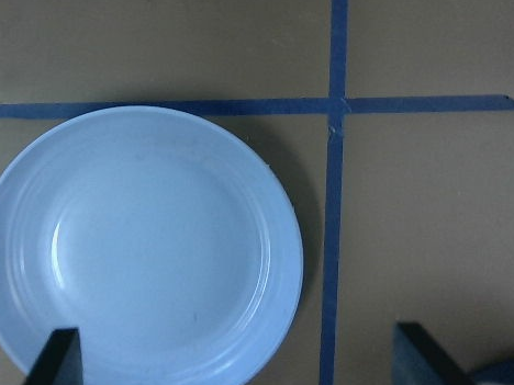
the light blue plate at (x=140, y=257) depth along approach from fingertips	6.6 inches.
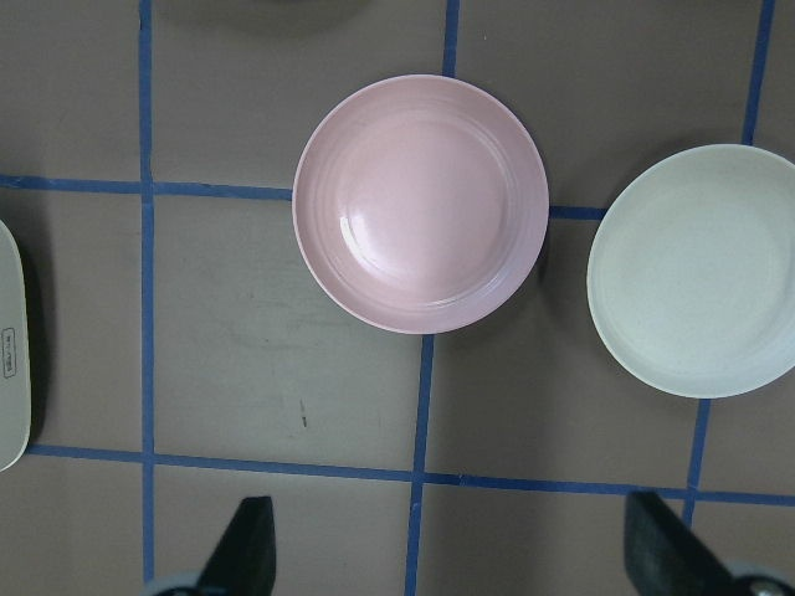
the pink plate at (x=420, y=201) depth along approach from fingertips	12.9 inches.
